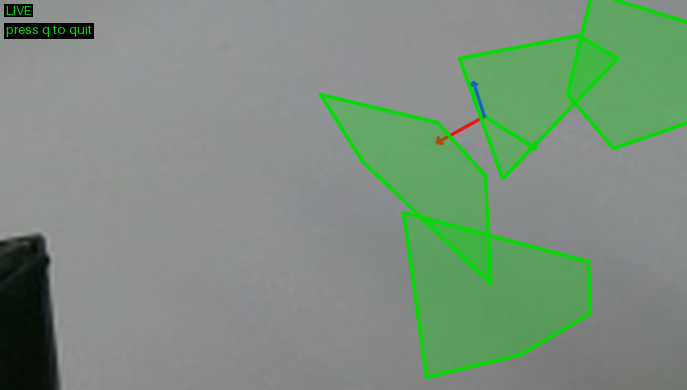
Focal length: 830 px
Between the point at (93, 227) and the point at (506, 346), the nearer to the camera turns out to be the point at (506, 346).
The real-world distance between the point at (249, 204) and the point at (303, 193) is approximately 1.3 cm.
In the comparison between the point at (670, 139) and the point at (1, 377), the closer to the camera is the point at (1, 377).
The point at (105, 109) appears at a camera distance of 22.7 cm.
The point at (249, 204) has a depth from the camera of 19.9 cm.
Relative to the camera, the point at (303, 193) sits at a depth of 19.9 cm.
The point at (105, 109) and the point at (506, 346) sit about 12.6 cm from each other.
